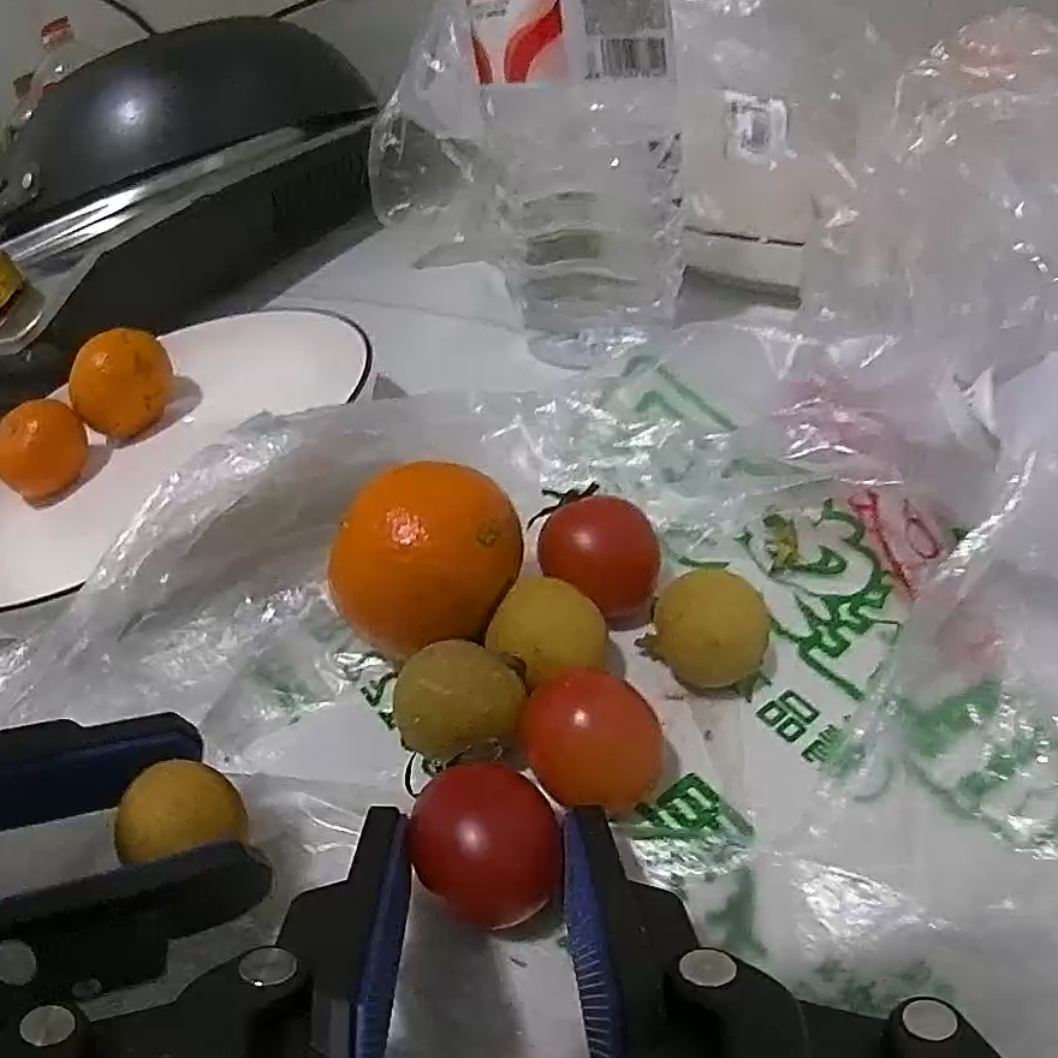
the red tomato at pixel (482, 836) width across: 2.7 centimetres
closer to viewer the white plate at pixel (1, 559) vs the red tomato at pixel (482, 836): the red tomato
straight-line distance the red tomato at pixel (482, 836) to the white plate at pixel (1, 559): 21.8 centimetres
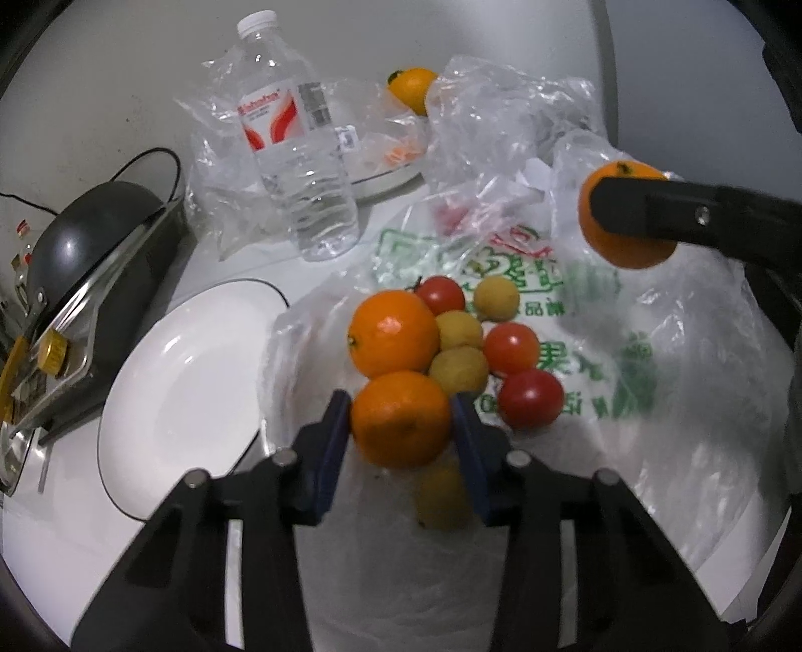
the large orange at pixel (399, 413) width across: 3.6 centimetres
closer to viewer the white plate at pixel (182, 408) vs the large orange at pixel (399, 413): the large orange
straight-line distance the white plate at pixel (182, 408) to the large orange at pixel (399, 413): 15.7 centimetres
